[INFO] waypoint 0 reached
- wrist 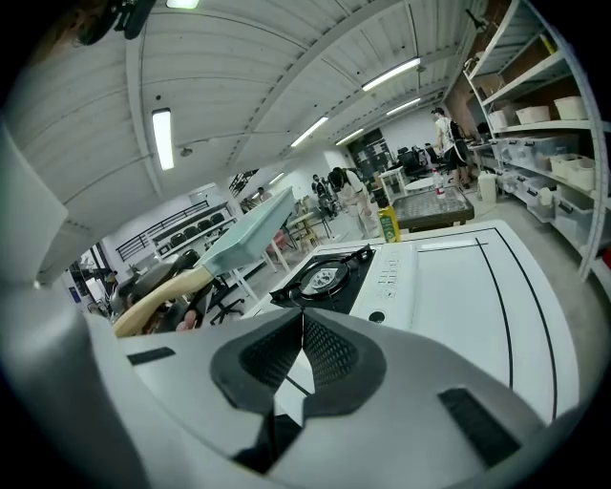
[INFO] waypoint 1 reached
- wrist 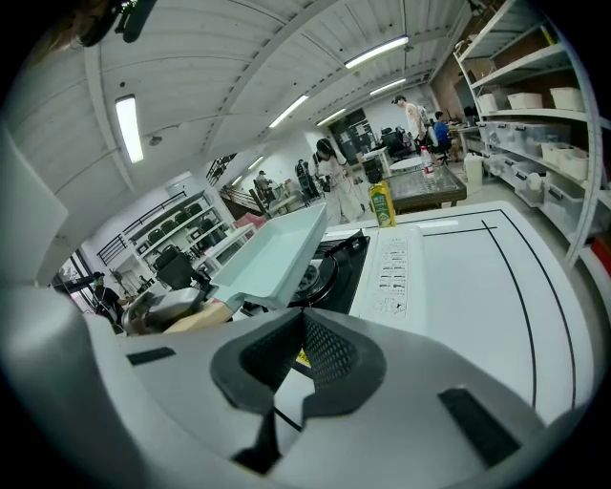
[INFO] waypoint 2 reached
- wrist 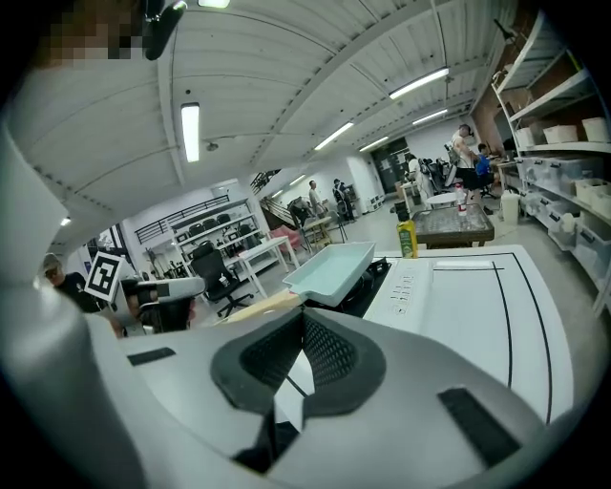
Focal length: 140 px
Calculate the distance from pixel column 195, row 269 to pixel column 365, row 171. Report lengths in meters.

6.23 m

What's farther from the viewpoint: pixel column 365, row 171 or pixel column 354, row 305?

pixel column 365, row 171

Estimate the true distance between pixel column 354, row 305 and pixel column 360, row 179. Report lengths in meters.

5.82 m

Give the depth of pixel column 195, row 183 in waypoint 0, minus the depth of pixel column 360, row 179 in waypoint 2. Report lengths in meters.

-1.91 m

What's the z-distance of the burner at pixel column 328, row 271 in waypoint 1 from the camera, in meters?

0.24 m

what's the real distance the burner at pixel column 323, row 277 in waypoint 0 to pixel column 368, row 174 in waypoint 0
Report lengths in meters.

6.38 m

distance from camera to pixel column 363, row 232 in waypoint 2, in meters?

3.45 m

